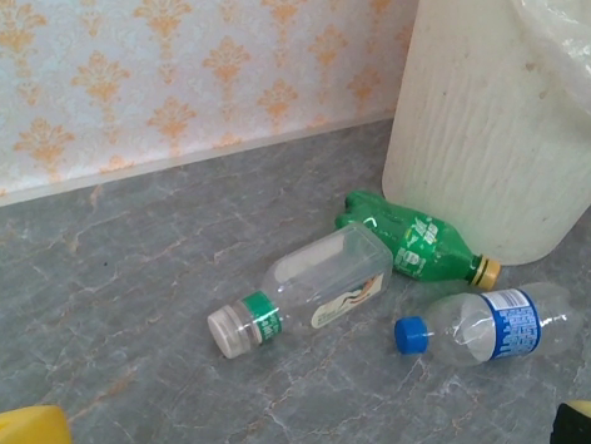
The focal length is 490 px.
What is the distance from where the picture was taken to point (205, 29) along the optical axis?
1.809 feet

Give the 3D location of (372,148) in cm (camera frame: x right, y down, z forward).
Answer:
(10.2, -9.7, 66.0)

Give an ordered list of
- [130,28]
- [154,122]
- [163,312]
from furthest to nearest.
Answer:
[154,122] → [130,28] → [163,312]

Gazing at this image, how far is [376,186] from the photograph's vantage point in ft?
1.971

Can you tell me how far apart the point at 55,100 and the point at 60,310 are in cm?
22.6

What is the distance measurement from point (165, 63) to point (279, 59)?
145 mm

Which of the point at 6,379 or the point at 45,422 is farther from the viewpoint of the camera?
the point at 6,379

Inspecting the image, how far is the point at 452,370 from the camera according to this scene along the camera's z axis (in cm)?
41.7

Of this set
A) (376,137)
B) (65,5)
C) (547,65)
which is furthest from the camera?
(376,137)

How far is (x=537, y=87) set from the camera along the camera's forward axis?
1.234 ft

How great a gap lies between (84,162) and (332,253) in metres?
0.324

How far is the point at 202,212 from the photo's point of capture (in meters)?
0.532

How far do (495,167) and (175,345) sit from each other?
316 mm

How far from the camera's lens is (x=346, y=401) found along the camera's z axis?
1.264 feet

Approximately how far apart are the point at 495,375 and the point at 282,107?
0.426 metres

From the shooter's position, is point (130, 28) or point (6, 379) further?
point (130, 28)

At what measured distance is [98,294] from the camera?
43.7cm

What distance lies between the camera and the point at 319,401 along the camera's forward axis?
383 millimetres

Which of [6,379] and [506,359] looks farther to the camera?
[506,359]

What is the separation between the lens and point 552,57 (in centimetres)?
34.6

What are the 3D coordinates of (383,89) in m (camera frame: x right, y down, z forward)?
(0.132, -0.197, 0.746)

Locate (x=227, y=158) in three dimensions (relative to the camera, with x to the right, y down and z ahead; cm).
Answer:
(-8.4, -7.7, 60.9)

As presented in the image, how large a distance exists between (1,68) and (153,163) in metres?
0.182
